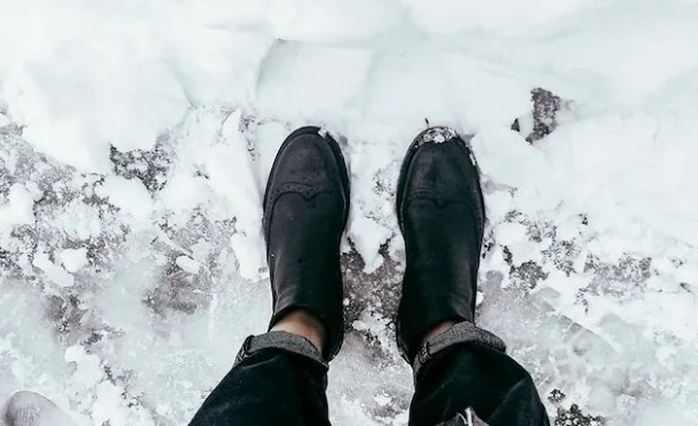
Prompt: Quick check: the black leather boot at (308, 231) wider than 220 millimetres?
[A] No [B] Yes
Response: A

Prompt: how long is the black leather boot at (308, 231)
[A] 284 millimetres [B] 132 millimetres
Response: A

